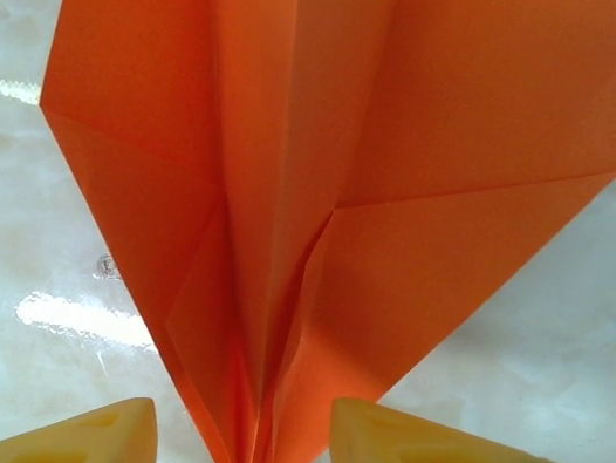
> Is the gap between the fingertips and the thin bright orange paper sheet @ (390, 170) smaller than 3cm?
No
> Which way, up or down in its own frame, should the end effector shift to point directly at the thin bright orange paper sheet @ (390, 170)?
Up
